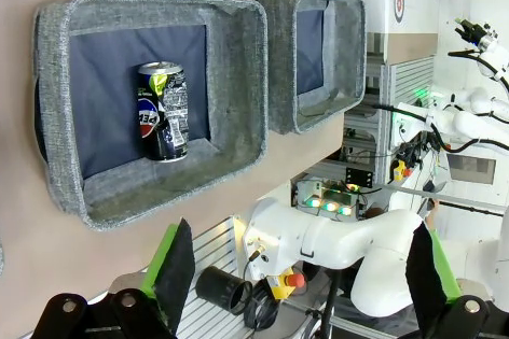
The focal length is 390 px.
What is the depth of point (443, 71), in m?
2.686
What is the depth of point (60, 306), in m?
0.091
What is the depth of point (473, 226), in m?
3.028
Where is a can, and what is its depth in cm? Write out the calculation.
Location: (162, 111)
Edge pixels: (160, 63), (164, 161)
Span in the image = √((164 - 160)² + (161 - 63)²) = 98 px
Actual span ≈ 11.4 cm
Distance = focal length · actual span / span in the image = 390 · 11.4 / 98 = 45.4 cm
